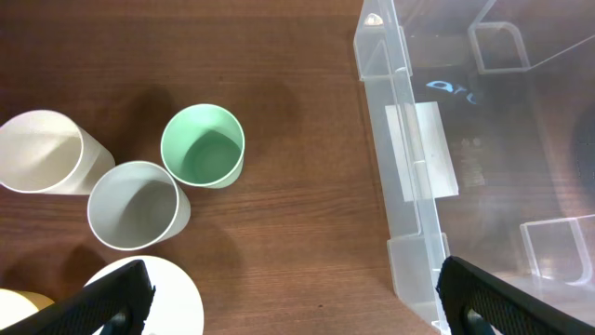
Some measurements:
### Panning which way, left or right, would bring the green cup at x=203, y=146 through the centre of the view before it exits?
Left

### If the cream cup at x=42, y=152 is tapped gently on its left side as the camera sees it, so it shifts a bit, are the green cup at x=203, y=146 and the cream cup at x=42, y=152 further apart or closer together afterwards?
Closer together

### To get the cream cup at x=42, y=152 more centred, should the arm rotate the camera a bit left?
Yes

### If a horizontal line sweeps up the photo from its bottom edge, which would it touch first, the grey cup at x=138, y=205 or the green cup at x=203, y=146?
The grey cup

